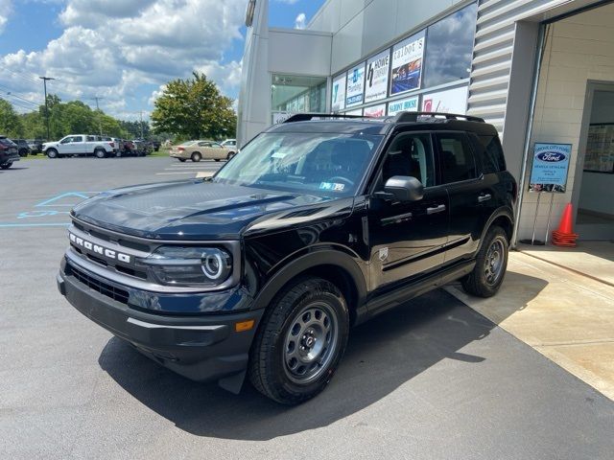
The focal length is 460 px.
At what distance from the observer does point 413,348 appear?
3.99 meters

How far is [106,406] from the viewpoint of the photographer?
301 centimetres

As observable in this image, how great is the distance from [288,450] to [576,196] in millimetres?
7666

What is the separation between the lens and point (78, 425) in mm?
2812

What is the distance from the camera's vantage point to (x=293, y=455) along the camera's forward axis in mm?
2598

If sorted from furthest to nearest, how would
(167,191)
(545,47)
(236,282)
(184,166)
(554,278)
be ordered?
(184,166), (545,47), (554,278), (167,191), (236,282)

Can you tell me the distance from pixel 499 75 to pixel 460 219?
4.24 m

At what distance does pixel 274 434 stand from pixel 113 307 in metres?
1.22

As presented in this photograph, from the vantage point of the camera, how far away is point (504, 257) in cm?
540

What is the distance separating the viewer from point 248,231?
2.61m

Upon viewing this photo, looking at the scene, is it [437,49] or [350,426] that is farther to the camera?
[437,49]

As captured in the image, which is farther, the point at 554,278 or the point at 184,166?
the point at 184,166

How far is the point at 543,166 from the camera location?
24.8 feet

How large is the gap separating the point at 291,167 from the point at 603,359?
3058mm

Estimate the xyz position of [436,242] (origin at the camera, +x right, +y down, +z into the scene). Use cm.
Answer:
(114, 11, 410)

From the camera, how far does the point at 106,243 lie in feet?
9.54

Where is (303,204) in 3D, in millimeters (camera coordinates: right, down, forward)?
(-23, -171, 3121)

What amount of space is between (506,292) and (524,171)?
9.51 ft

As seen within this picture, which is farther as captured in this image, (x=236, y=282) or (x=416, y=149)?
(x=416, y=149)

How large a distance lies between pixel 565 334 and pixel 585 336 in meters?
0.17

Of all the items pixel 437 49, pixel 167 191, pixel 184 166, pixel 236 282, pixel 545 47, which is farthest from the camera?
pixel 184 166

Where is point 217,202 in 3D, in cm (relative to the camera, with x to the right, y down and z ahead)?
(-60, -18, 312)

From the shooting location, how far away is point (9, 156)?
2322 centimetres
